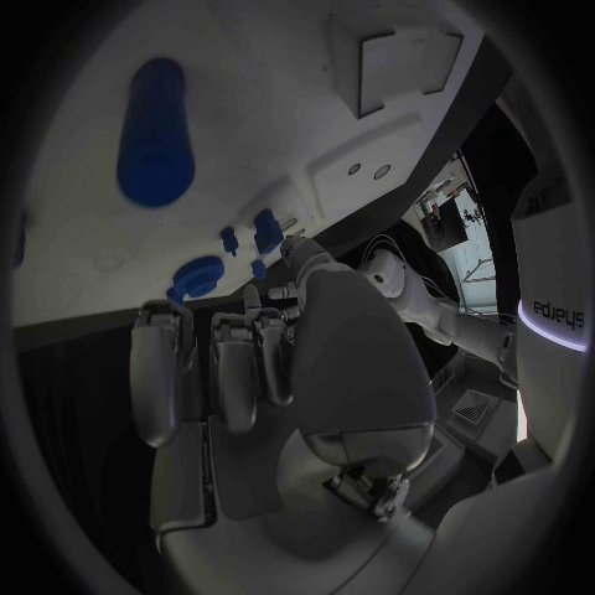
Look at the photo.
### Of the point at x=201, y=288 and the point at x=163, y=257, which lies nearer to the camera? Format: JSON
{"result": "point at x=163, y=257"}

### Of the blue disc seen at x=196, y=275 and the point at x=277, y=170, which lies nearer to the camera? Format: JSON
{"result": "point at x=277, y=170"}

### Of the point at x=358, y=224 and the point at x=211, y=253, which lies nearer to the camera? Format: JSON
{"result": "point at x=211, y=253"}

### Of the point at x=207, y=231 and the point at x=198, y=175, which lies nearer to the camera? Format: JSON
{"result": "point at x=198, y=175"}

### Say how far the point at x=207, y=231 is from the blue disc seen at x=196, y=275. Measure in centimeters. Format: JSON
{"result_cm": 5.1}

